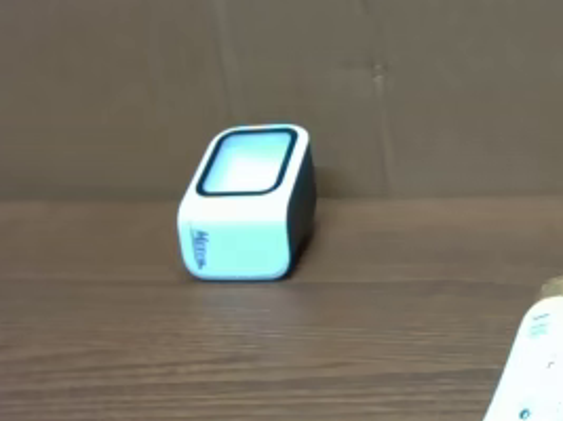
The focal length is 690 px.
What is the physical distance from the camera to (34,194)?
832 millimetres

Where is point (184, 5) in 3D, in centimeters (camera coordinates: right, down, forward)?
(-8.6, -19.0, 65.9)

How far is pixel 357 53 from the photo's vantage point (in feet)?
2.006

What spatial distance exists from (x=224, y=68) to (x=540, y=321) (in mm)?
421

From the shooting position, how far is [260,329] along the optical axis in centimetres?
47.7

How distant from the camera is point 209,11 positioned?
0.651m

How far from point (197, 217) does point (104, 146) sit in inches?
10.40

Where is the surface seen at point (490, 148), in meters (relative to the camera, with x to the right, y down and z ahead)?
(0.189, -0.056, 0.598)

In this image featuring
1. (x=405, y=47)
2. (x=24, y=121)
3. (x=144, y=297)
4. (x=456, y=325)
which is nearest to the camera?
(x=456, y=325)

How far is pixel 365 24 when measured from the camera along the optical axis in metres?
0.598

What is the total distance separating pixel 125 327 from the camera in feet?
1.691

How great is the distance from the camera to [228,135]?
0.604 metres

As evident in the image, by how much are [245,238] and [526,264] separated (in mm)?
212

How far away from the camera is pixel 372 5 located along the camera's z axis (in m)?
0.588

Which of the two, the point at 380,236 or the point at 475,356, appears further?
the point at 380,236

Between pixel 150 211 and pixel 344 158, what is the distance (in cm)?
20.6

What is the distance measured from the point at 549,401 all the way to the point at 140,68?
0.533m

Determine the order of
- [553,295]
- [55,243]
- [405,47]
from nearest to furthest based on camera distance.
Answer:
[553,295] < [405,47] < [55,243]

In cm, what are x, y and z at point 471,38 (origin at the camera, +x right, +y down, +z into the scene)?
(16.2, -14.6, 56.6)

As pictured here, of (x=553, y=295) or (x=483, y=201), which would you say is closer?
(x=553, y=295)

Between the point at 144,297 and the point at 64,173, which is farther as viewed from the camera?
the point at 64,173

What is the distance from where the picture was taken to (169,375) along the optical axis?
1.472 feet

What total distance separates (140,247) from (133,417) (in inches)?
9.62
